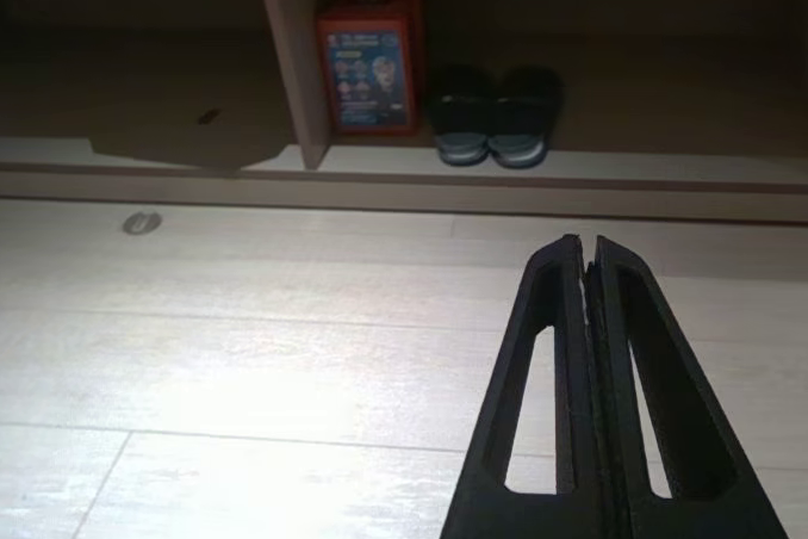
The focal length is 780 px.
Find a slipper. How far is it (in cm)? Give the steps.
Pixel: (528, 110)
Edge pixels: (495, 111), (555, 123)
Apparent size = √((555 - 495)² + (123 - 111)²) = 61 px
Physical size ≈ 9.7 cm
Depth = focal length · physical size / apparent size = 780 · 9.7 / 61 = 124.0 cm
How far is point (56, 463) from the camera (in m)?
0.896
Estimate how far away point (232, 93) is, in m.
1.366
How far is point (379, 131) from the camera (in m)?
1.255
